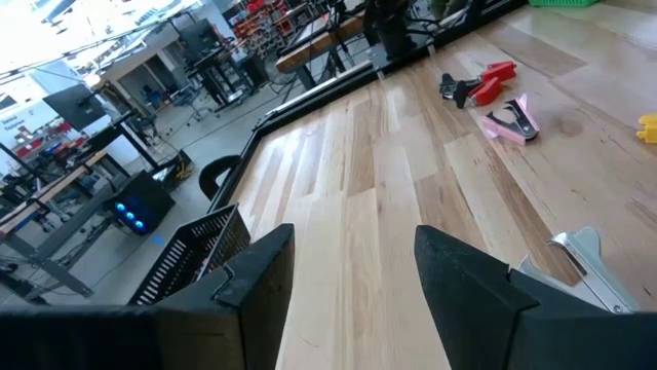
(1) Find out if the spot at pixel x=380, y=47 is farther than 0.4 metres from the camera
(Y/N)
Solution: Y
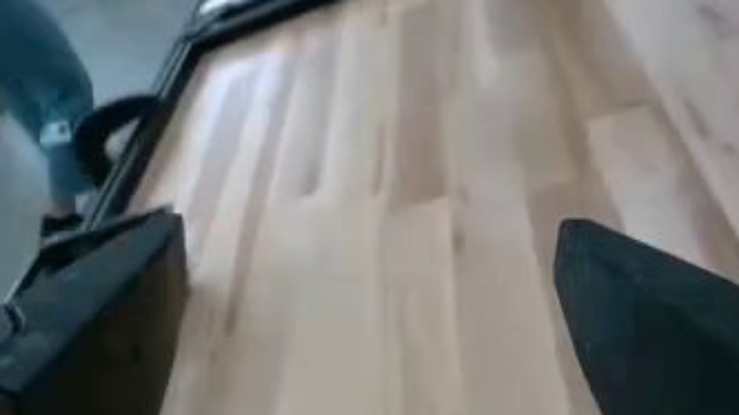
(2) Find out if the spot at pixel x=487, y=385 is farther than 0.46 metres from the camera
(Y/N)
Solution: N
